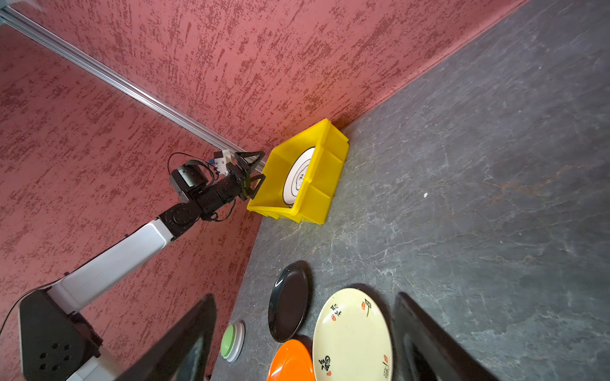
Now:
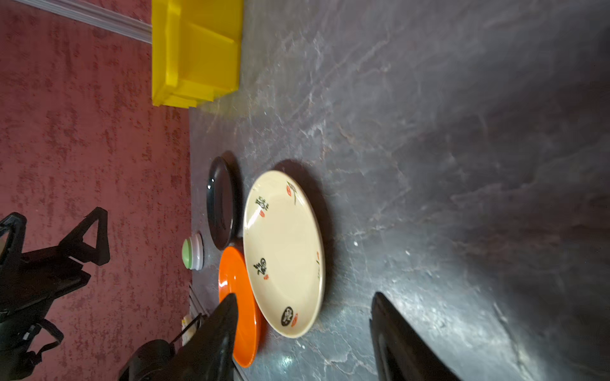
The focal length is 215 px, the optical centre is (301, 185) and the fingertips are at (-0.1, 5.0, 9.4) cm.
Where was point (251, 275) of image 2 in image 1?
[316, 368]
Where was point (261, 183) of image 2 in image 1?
[341, 294]
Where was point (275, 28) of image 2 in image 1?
[362, 204]
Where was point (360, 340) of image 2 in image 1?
out of view
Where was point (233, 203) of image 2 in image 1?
[306, 304]
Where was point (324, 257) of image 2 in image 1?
[392, 361]
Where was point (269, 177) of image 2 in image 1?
[349, 292]
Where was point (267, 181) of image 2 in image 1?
[347, 294]
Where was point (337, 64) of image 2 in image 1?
[405, 242]
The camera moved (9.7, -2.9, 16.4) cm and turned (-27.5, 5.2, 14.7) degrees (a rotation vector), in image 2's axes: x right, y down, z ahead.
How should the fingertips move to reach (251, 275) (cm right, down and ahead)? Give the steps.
In image 1: (316, 368)
Lens distortion: small
With the camera's turn undone = (316, 368) rotated by (27.5, -5.2, -14.7) degrees = (319, 229)
Shift in x = 319 − 251 = 68 px
Pixels from centre = 319 − 301 = 18 px
Depth = (focal length × move right − pixels from centre × move ahead) / shift = (215 × 9.7 − 18 × 16.4) / 68 = (2085.5 − 295.2) / 68 = 1790.3 / 68 = 26.3 cm
Right of the camera ≈ -6.2 cm
Down from the camera ≈ 10.4 cm
Offset = (right, down, depth) − fingertips = (-6.2, 10.4, 26.3) − (-0.1, 5.0, 9.4) = (-6.1, 5.4, 16.9) cm
Between the fingers? no
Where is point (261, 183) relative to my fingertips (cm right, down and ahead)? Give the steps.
In image 1: (341, 294)
Lens distortion: small
With the camera's turn undone = (341, 294) rotated by (27.5, -5.2, -14.7) degrees = (329, 174)
Shift in x = 329 − 261 = 68 px
Pixels from centre = 329 − 301 = 28 px
Depth = (focal length × move right − pixels from centre × move ahead) / shift = (215 × 9.7 − 28 × 16.4) / 68 = (2085.5 − 459.2) / 68 = 1626.3 / 68 = 23.9 cm
Right of the camera = (x − centre x) × depth / focal length = (261 − 301) × 23.9 / 215 = -4.4 cm
Down from the camera = (y − centre y) × depth / focal length = (183 − 185) × 23.9 / 215 = -0.2 cm
Offset = (right, down, depth) − fingertips = (-4.4, -0.2, 23.9) − (-0.1, 5.0, 9.4) = (-4.3, -5.2, 14.5) cm
Between the fingers? no
